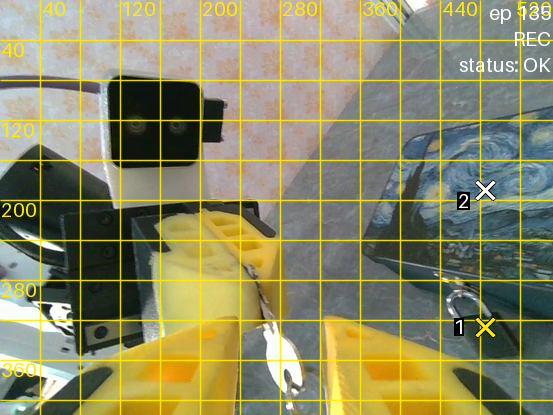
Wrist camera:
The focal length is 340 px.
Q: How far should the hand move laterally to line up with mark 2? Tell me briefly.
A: Maybe 140 mm to the right.
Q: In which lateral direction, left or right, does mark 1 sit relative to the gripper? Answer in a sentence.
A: The answer is right.
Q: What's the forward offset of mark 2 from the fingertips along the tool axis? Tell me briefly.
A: 143 mm.
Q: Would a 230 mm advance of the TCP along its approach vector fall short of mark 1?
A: no
